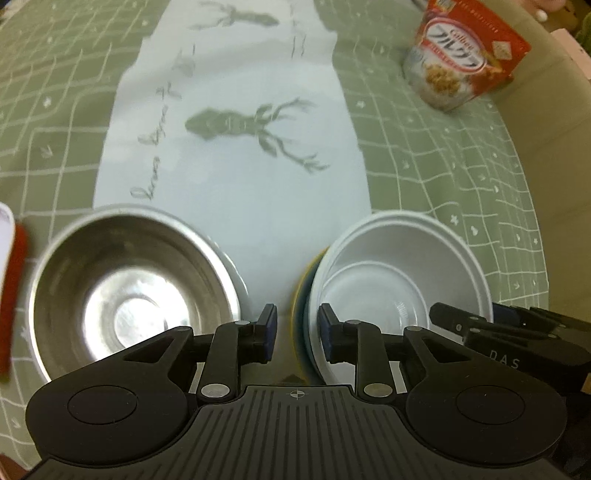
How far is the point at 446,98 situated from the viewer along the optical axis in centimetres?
42.1

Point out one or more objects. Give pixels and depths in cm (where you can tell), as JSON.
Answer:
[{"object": "steel bowl", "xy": [129, 288], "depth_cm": 20.5}, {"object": "white deer runner", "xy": [236, 185], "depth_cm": 26.6}, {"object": "white bowl", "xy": [399, 270], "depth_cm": 18.6}, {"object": "white plate", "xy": [239, 285]}, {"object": "red cereal bag", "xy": [458, 55], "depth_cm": 35.7}]

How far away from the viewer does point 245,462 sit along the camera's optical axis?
39 mm

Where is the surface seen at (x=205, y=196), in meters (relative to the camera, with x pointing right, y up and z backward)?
(-0.086, 0.045, -0.253)

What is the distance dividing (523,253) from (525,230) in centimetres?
6.5

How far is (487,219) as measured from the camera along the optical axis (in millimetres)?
376

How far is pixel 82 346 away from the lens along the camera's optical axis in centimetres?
17.5

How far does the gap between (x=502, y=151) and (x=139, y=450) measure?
75.6 centimetres

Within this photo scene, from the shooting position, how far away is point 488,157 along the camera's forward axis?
0.465 m

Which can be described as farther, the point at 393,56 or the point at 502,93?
the point at 502,93

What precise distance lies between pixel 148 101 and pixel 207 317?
24.8 centimetres

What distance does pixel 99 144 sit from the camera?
22.6cm

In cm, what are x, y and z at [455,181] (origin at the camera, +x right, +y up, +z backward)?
(24.5, 9.6, -36.7)

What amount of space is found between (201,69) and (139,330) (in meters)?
0.299

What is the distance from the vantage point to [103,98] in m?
0.220

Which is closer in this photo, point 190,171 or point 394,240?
point 394,240

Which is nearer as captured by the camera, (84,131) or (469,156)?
(84,131)

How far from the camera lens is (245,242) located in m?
0.254
